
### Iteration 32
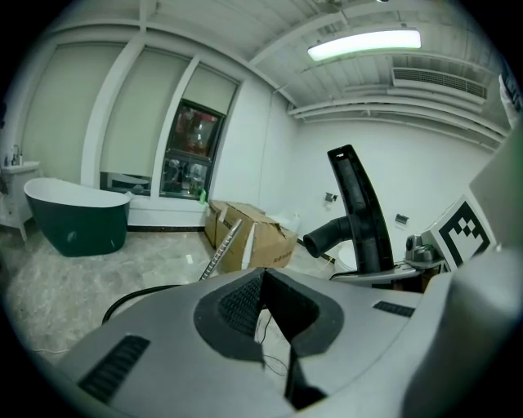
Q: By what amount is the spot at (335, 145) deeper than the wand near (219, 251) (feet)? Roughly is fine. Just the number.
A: 5
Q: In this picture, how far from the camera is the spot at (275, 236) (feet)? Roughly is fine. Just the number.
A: 4
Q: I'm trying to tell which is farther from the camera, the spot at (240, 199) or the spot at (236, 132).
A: spot at (240, 199)
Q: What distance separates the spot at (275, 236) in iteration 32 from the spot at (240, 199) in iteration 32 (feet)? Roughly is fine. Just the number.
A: 4

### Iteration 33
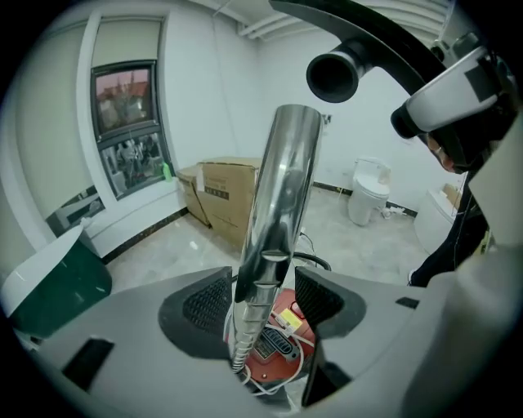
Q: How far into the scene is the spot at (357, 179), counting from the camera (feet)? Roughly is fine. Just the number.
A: 3
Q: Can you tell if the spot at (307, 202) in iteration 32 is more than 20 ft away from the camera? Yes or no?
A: No
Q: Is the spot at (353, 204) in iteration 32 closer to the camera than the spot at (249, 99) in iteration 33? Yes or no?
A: Yes

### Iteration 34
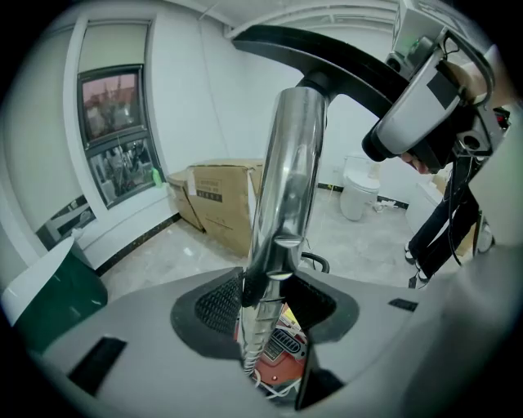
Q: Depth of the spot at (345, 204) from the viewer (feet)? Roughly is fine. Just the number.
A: 4
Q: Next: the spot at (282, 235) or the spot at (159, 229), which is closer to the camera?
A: spot at (282, 235)
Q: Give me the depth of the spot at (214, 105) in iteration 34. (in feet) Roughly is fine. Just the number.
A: 4
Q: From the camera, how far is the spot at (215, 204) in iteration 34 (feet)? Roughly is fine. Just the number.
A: 2

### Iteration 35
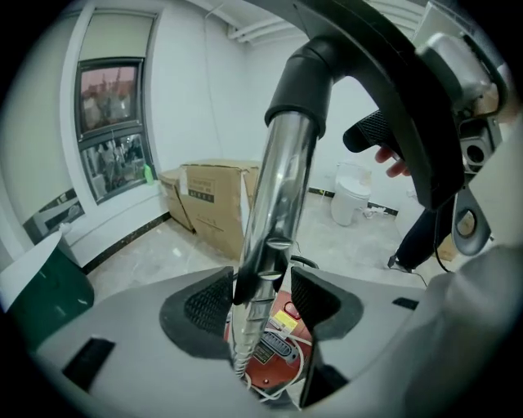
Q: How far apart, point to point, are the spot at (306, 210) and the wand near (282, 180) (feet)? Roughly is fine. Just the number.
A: 5
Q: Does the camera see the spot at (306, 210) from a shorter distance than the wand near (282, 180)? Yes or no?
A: No
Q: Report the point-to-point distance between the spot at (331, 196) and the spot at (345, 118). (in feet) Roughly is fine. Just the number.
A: 4
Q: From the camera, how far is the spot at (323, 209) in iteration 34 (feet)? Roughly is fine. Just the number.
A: 5
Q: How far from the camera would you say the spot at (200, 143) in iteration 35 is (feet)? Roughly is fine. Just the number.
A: 4
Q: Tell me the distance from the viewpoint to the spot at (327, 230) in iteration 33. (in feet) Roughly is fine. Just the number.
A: 4
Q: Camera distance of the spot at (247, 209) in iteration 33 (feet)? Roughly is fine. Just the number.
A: 2
